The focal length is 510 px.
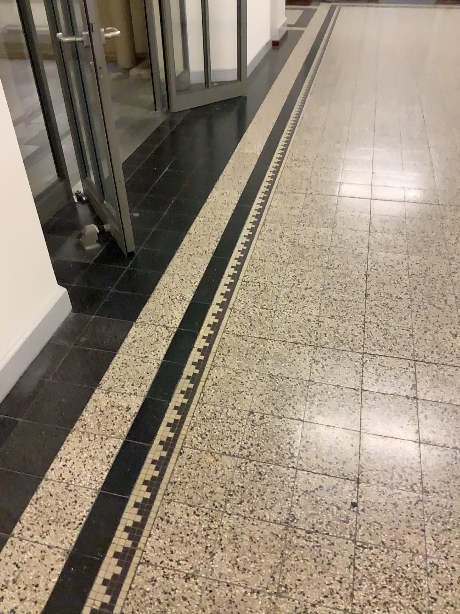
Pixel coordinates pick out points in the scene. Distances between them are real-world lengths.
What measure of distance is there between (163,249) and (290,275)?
71 centimetres

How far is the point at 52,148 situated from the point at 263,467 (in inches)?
90.2

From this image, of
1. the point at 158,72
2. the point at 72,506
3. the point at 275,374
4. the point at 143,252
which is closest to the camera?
the point at 72,506

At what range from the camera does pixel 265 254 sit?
8.89 ft

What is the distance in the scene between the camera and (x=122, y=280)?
8.34 feet

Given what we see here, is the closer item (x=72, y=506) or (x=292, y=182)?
(x=72, y=506)

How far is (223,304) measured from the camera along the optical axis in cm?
239

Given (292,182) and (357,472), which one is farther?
(292,182)

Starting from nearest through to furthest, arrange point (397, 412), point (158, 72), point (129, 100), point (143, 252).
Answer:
point (397, 412) < point (143, 252) < point (158, 72) < point (129, 100)

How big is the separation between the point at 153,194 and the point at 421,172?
1.82 metres

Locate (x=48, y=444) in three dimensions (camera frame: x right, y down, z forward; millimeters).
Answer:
(-634, 501, 1782)

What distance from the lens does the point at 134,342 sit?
2186 mm

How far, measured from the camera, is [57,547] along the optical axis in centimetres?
150

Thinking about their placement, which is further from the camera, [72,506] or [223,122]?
[223,122]

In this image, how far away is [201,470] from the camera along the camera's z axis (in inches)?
67.0

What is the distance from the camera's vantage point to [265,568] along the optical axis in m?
1.45

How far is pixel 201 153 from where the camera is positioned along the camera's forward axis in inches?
150

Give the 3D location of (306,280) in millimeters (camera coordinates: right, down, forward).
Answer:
(385, -98, 2521)

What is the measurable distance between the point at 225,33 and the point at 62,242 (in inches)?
110

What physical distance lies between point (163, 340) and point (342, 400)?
79 centimetres

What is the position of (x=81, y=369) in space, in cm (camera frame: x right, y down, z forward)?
(-60, 28, 206)

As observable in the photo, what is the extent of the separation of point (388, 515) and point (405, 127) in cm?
346

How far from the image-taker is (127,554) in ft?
4.85
